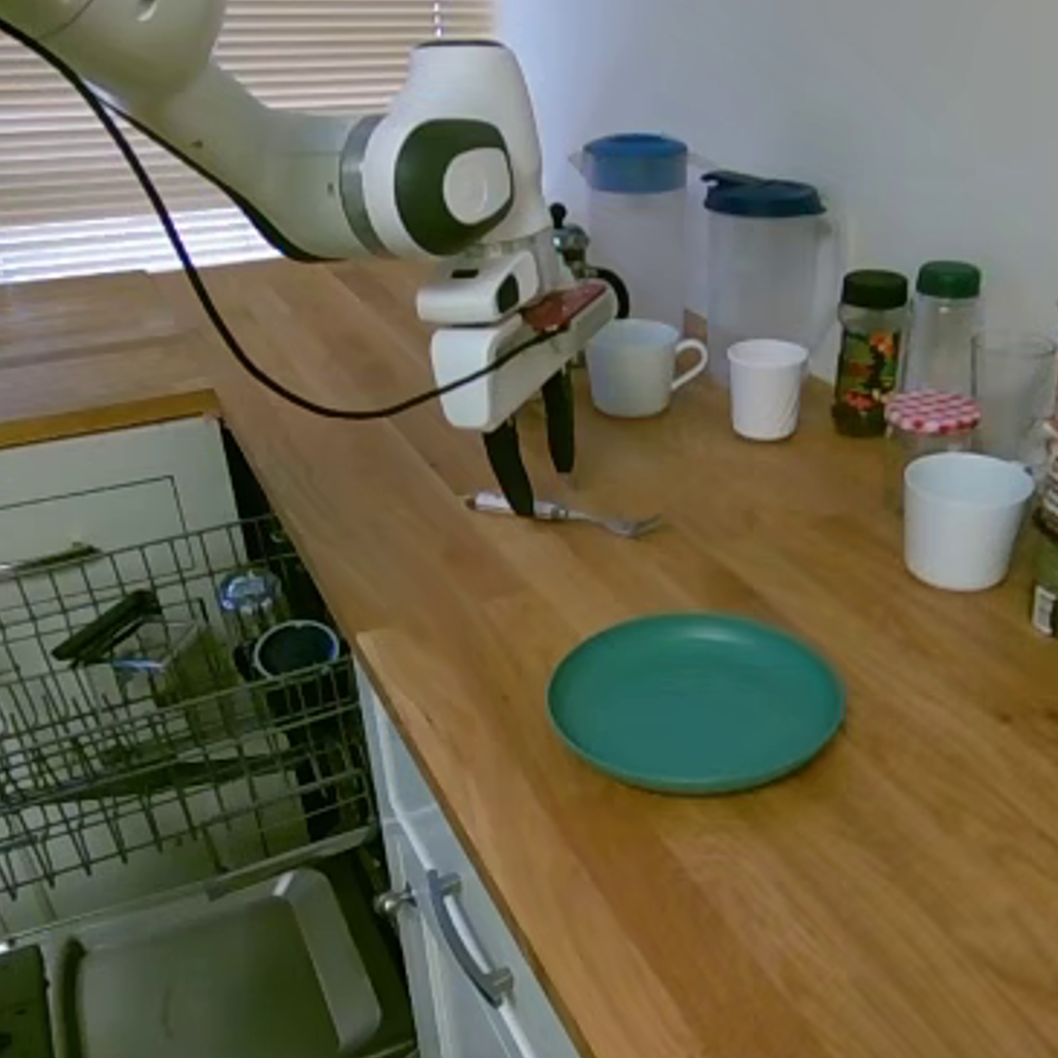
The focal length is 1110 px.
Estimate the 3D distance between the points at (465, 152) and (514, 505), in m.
0.290
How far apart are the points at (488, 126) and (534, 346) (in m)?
0.177
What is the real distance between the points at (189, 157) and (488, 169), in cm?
18.8
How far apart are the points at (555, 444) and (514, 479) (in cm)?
9.4
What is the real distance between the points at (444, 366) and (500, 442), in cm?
8.5
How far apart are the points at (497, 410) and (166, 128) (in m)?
0.279
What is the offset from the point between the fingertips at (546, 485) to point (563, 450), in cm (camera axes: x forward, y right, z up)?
2.1, 1.3, 3.4
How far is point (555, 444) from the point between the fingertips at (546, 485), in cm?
4.5
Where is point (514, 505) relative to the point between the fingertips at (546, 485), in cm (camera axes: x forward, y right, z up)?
-3.7, -2.3, -2.2
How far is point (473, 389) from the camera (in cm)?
82.0
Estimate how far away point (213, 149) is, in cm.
70.6
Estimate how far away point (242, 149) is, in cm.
72.7
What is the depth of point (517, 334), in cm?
86.7
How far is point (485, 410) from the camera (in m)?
0.829
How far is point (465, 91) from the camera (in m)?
0.749
